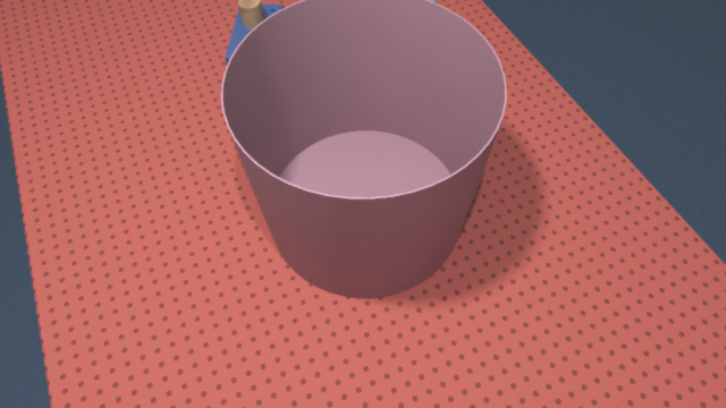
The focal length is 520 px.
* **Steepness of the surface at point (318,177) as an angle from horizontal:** 0°
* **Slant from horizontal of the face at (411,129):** 88°
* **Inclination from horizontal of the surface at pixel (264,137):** 88°
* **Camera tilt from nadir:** 32°
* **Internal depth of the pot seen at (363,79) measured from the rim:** 15.5 cm
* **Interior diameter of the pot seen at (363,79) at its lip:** 18.1 cm
